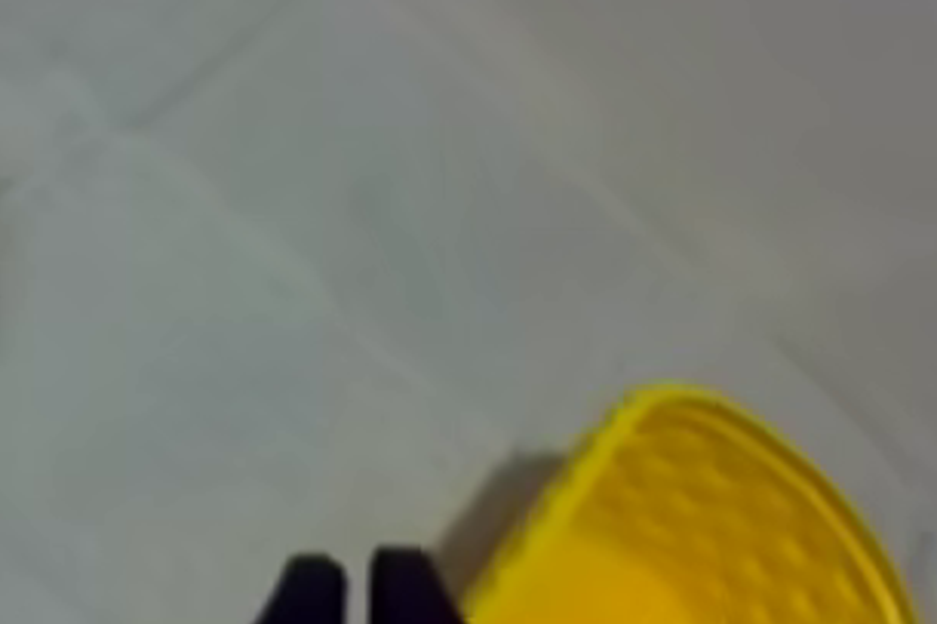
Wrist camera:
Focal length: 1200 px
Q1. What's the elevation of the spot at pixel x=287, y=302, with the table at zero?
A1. 0.0 inches

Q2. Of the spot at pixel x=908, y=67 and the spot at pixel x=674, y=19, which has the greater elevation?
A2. the spot at pixel x=908, y=67

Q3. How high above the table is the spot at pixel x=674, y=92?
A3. 2.5 inches

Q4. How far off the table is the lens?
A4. 15.7 inches

